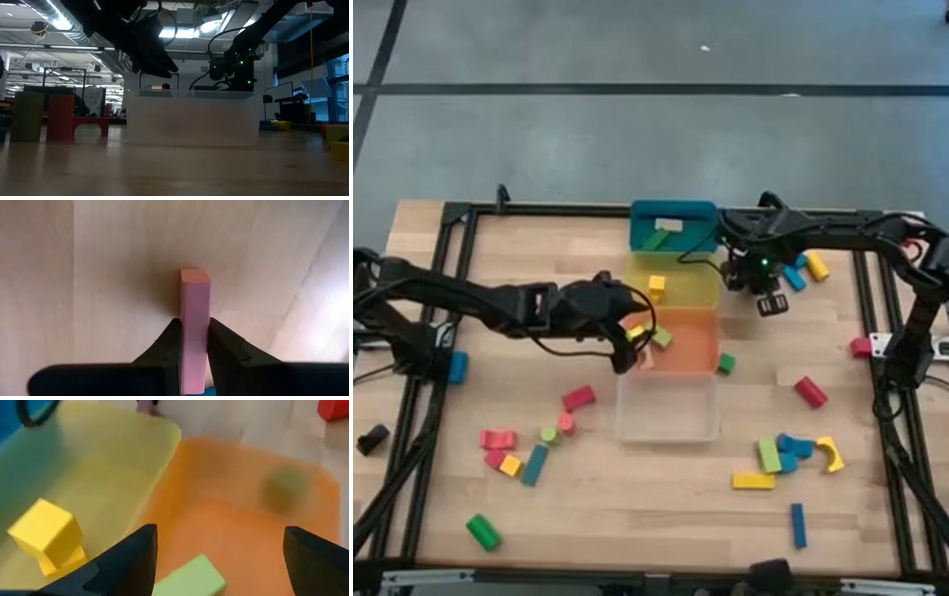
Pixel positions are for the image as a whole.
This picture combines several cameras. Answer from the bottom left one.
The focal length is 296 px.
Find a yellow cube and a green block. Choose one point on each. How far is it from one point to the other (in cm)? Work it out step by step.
Yellow cube: pixel (44, 532), depth ≈ 18.8 cm
Green block: pixel (184, 586), depth ≈ 20.2 cm
Difference across the image ≈ 9.8 cm
Depth difference = 20.2 − 18.8 = 1.4 cm
Straight-line distance = √(difference across the image² + depth difference²) = √(9.8² + 1.4²) = 9.9 cm
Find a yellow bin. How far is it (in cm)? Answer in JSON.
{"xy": [102, 467], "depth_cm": 30.4}
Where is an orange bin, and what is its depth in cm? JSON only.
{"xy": [257, 532], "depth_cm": 26.7}
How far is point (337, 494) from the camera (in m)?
0.214
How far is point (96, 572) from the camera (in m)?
0.069
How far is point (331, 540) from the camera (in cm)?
19.9
